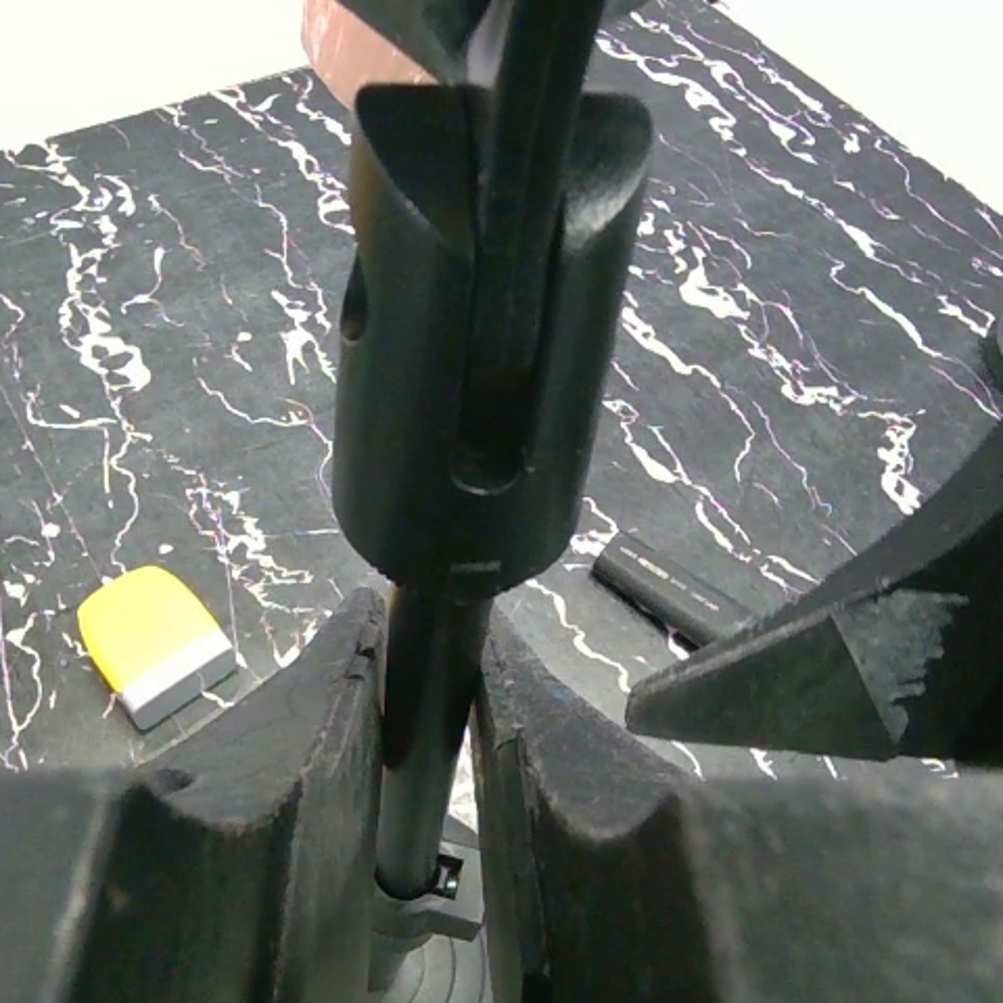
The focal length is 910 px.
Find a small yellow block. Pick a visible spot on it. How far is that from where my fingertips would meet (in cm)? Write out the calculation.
Where the fingertips would meet: pixel (426, 618), depth ≈ 14.9 cm
Small yellow block: pixel (153, 638), depth ≈ 33.3 cm
Ahead = object depth − fingertip depth = 33.3 − 14.9 = 18.4 cm
Right of the fingertips ≈ -10.4 cm
Down from the fingertips ≈ 2.9 cm
Total distance = √(ahead² + right² + down²) = √(18.4² + (-10.4)² + 2.9²) = 21.3 cm
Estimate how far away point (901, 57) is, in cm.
63.6
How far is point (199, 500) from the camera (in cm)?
39.5
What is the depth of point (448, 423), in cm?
7.6
